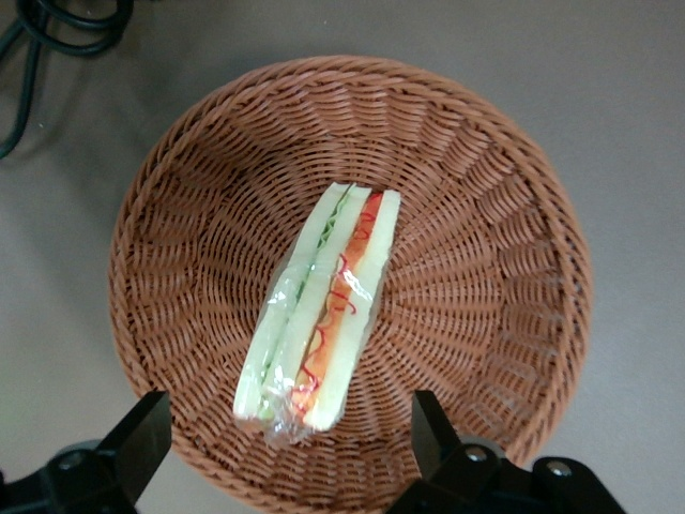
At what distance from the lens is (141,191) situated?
25.2 centimetres

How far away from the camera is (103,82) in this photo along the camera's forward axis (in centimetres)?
30.5

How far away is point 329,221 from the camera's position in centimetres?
24.4

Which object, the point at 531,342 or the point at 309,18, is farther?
the point at 309,18

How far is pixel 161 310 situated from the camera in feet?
0.940

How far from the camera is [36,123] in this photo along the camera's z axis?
31.5 centimetres

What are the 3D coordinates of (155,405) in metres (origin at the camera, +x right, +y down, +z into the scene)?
(-0.061, 0.046, 0.134)

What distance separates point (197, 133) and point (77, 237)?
159mm

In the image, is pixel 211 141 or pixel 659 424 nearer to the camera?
pixel 211 141

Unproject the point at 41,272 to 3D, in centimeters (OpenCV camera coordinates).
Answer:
(-24.6, 0.8, 33.3)

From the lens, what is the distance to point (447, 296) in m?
0.276

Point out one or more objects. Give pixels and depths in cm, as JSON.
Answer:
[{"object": "sandwich", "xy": [321, 320], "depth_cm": 20.6}]

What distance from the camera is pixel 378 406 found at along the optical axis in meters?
0.299

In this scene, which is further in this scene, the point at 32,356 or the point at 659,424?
the point at 32,356

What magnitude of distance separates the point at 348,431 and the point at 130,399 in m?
0.183

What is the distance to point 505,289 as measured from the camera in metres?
0.274

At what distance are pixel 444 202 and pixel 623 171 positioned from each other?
0.389 ft

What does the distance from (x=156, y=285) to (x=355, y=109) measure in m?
0.176
